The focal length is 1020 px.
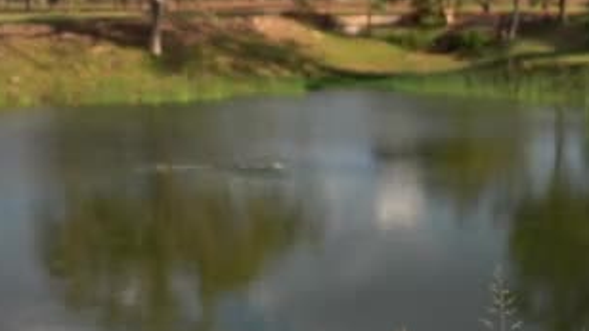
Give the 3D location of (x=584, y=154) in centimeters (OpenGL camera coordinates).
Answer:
(571, 23, -2000)

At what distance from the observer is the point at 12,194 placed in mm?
15850

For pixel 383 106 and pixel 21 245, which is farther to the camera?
pixel 383 106

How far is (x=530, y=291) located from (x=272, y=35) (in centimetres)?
3148

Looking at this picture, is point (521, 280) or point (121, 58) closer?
point (521, 280)

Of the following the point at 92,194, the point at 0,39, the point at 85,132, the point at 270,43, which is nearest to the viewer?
the point at 92,194

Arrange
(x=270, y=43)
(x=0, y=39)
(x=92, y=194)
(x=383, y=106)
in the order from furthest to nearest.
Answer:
(x=270, y=43) → (x=0, y=39) → (x=383, y=106) → (x=92, y=194)

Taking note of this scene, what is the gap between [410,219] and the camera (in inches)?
561

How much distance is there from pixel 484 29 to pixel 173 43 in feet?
49.5

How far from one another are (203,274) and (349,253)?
1.89m

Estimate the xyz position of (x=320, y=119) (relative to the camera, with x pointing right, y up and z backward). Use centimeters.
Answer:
(65, 114, -2553)

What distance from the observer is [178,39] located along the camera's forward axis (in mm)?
37322

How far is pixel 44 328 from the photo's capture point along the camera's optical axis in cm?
944

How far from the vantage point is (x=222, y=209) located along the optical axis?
1484cm

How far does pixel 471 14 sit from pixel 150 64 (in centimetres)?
2224

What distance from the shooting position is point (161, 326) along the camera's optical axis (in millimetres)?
9572

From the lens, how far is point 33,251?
12.4 m

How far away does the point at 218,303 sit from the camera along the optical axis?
34.0 ft

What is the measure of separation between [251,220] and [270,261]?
211 centimetres

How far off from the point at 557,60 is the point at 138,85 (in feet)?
46.0

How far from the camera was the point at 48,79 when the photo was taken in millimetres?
31718

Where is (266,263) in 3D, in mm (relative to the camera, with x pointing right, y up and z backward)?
(-324, -1143, -11968)

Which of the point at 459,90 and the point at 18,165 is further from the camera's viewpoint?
the point at 459,90
